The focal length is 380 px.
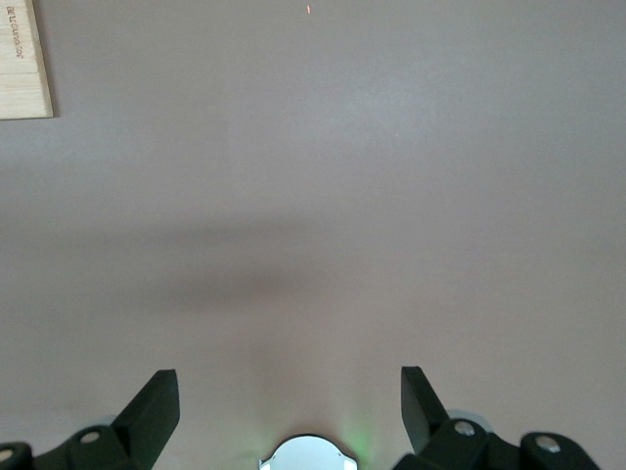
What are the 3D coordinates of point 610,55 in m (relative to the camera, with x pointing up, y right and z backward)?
(0.276, 0.450, -0.573)

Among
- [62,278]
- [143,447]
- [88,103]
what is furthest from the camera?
[62,278]

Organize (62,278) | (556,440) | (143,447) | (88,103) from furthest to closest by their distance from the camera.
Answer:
(62,278), (88,103), (143,447), (556,440)

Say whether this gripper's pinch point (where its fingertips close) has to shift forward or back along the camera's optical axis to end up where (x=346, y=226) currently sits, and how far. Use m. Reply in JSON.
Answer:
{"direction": "forward", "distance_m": 0.473}

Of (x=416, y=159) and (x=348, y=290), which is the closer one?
(x=416, y=159)

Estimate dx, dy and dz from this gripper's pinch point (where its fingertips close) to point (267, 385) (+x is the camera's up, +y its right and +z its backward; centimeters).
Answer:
(-21.8, -7.9, -54.0)

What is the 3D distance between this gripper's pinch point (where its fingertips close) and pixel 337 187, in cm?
48.3

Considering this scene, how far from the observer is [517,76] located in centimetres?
58.2

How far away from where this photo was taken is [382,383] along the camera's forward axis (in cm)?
69.9

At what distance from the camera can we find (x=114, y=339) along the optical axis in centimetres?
69.0

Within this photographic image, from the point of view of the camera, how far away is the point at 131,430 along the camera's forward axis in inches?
4.48

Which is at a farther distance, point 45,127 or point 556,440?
point 45,127

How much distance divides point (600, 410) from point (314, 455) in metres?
0.539

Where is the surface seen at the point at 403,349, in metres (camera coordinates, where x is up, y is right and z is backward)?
(-0.203, 0.159, -0.683)

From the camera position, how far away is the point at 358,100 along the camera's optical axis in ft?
1.948

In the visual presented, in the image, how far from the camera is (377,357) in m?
0.687

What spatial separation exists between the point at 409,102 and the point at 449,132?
8.1 cm

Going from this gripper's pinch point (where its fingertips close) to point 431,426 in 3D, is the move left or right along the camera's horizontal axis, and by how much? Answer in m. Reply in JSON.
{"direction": "right", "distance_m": 0.046}

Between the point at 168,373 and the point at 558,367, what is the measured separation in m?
0.759

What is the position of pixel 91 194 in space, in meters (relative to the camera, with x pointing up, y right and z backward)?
(0.071, -0.378, -0.633)

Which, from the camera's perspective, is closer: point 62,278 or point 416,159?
point 416,159

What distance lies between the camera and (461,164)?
2.007 ft

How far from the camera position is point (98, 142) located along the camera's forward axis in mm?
615

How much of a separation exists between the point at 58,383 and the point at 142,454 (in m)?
0.762

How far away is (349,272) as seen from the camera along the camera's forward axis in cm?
65.4

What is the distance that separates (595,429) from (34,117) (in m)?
1.132

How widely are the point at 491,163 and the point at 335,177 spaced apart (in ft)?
0.835
